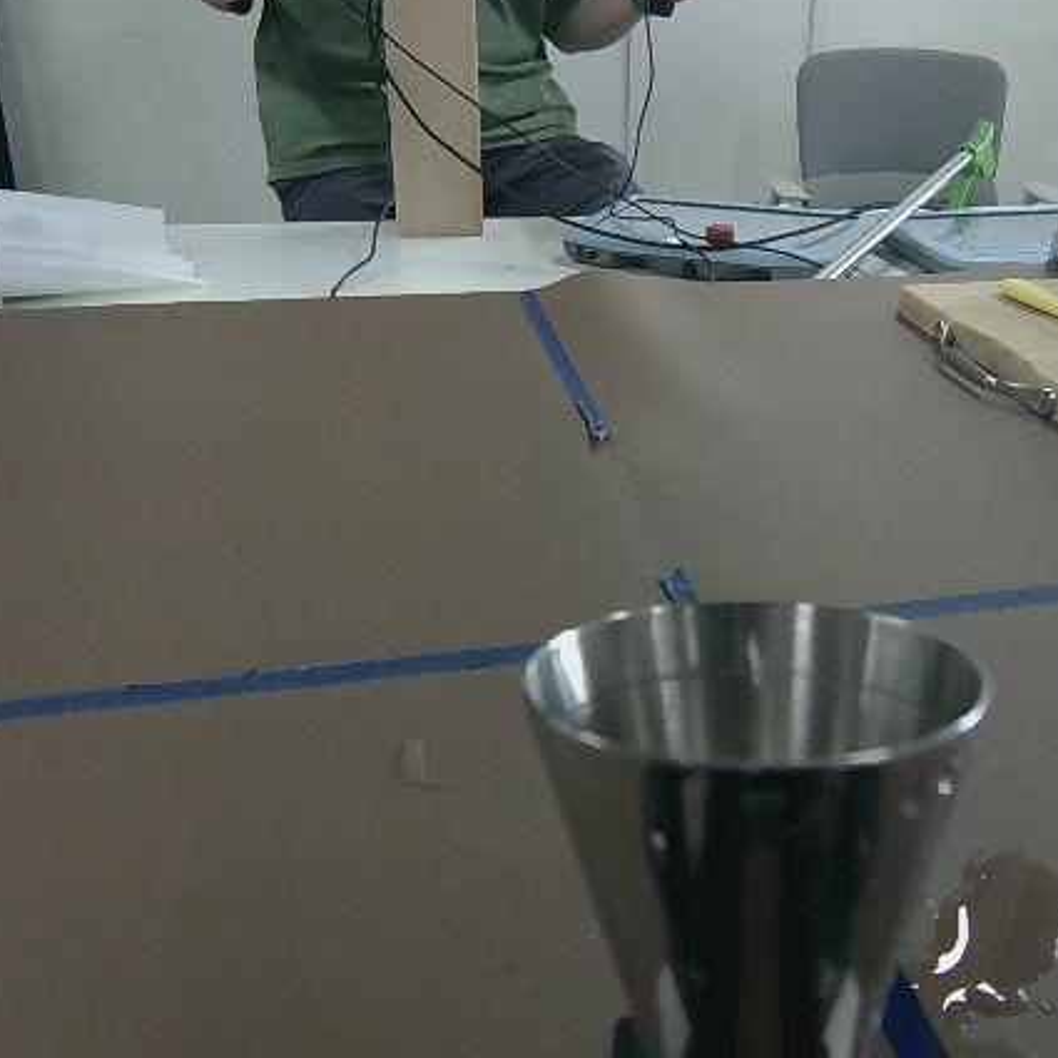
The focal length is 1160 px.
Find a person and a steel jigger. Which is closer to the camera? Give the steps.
Person: at (317, 51), depth: about 157.0 cm
Steel jigger: at (760, 825), depth: about 15.0 cm
Depths: 15.0 < 157.0
Closer to the camera: steel jigger
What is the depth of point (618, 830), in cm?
16.0
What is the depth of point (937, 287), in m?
0.685
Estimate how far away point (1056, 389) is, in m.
0.536
